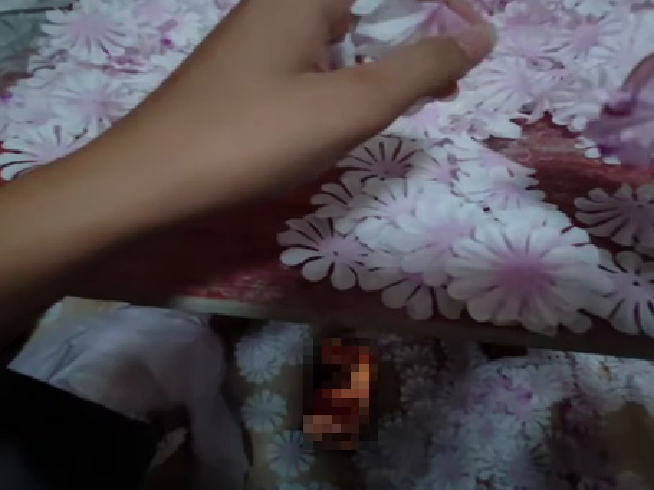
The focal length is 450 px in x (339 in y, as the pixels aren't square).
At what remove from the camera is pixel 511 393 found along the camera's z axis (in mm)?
596

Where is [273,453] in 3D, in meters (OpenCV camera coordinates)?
(-0.062, 0.330, 0.584)

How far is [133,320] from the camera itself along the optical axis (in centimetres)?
66.4

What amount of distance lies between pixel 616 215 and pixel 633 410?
1.782 ft

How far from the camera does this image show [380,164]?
10.54 inches

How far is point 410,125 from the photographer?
28.1 cm

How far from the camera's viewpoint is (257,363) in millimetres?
651

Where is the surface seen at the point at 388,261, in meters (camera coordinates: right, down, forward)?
(0.030, 0.009, 0.212)

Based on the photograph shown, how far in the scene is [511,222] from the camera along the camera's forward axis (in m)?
0.191

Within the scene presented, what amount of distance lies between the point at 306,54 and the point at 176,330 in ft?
1.912

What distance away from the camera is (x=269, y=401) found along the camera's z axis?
622 mm

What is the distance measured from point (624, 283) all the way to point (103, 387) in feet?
2.067

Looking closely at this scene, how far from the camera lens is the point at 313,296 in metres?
0.208

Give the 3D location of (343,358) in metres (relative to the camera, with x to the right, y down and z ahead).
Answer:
(0.025, 0.202, 0.637)

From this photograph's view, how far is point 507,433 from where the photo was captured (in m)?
0.588
